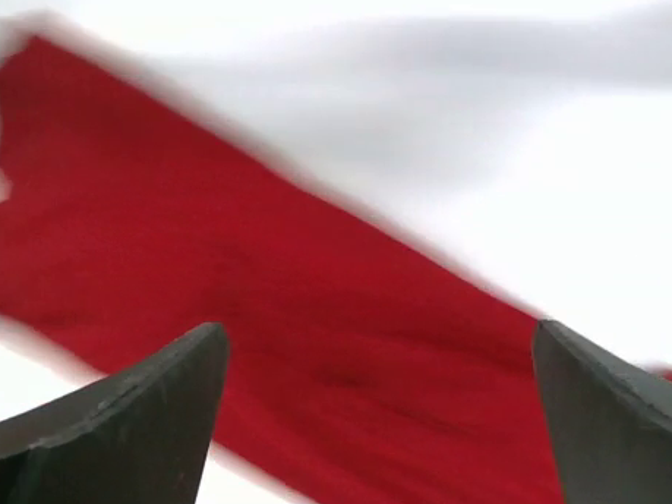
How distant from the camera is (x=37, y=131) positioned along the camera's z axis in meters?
0.457

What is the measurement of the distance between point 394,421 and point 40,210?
0.326 m

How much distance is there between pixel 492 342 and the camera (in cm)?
37.3

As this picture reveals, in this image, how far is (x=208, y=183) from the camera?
0.416 m

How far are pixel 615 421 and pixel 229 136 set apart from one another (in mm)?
367

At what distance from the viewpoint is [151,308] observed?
444 mm

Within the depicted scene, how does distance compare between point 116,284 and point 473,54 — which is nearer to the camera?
point 473,54

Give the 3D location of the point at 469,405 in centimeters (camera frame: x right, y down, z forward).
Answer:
(9.5, 10.8, 38.3)

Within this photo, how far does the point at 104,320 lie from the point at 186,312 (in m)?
0.073

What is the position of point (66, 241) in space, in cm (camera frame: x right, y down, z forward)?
(-21.2, -0.8, 45.9)

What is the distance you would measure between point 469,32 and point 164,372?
12.74 inches

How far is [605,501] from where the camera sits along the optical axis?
0.095 meters

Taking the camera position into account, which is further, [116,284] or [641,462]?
[116,284]

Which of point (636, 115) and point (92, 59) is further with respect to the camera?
point (92, 59)

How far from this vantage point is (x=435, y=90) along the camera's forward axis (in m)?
0.370

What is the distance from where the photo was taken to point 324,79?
39.1 cm

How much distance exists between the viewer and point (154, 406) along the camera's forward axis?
102mm

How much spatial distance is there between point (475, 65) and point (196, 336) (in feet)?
0.973

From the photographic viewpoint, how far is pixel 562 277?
1.186 ft

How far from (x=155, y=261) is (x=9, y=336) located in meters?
0.170

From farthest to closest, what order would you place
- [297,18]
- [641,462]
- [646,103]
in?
[297,18], [646,103], [641,462]

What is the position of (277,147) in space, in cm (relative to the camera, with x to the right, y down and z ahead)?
(-4.1, -7.5, 40.8)

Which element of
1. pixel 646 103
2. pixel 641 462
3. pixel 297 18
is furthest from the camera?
pixel 297 18
